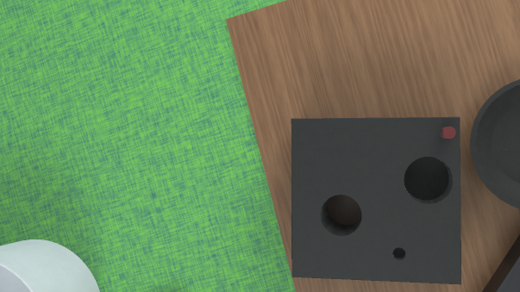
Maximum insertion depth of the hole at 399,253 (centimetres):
0.7
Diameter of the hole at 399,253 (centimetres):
0.9
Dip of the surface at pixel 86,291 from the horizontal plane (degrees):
89
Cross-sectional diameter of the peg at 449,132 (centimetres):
0.8
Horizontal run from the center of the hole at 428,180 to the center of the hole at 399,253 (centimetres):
5.5
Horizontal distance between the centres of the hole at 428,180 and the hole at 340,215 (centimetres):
6.5
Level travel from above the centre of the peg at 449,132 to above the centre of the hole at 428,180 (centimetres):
3.5
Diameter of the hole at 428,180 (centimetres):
3.3
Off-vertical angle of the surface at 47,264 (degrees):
1
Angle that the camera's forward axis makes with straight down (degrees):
12
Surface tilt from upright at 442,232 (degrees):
90
